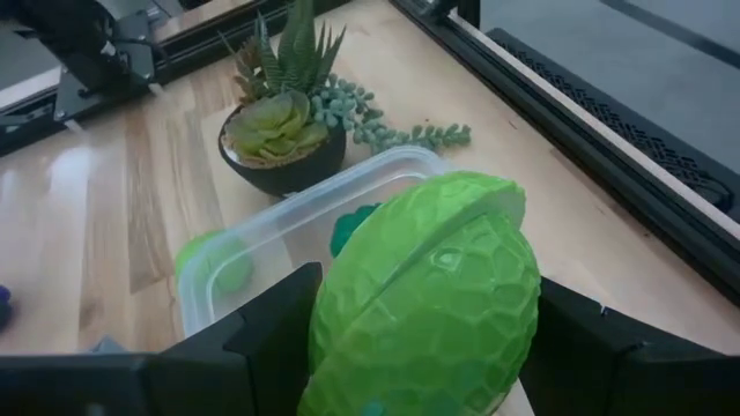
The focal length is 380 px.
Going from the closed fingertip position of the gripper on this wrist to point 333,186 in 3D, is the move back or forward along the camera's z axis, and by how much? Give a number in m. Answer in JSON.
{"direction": "forward", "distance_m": 0.124}

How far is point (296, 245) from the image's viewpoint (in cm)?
29.5

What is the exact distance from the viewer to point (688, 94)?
1.336m

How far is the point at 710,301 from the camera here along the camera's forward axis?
8.47 inches

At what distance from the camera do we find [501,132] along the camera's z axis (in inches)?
12.52

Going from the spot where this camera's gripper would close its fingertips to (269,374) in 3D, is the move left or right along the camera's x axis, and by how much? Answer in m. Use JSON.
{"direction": "left", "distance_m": 0.029}

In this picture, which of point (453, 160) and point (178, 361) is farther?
point (453, 160)

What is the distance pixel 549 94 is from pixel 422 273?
0.294 m

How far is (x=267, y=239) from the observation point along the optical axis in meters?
0.232

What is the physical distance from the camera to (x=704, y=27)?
1.508 m

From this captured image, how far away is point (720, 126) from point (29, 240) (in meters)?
1.752

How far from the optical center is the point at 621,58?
1511 millimetres

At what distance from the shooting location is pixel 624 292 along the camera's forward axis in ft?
0.745

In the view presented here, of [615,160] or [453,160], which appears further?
[453,160]

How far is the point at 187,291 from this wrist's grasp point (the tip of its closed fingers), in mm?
154

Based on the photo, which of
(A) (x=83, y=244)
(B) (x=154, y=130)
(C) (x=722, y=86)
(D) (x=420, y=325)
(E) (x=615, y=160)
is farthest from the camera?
(C) (x=722, y=86)

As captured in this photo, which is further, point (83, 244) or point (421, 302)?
point (83, 244)

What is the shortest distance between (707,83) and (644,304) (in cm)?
162.0

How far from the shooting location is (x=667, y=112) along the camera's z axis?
1310mm

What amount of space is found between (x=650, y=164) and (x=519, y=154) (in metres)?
0.088

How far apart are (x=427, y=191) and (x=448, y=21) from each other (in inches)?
15.25

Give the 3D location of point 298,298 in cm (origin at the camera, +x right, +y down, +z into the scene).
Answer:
(-1.6, 2.0, 8.4)

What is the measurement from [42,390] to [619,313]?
0.086 m

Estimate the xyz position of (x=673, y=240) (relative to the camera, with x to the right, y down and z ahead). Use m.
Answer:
(0.188, 0.019, 0.232)

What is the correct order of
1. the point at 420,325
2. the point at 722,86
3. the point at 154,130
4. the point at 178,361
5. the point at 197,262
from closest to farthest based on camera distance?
the point at 178,361 → the point at 420,325 → the point at 197,262 → the point at 154,130 → the point at 722,86

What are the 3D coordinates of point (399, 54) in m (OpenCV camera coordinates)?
(0.031, -0.169, 0.408)

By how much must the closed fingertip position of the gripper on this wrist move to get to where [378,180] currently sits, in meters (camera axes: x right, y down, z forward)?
(-0.006, -0.037, 0.129)
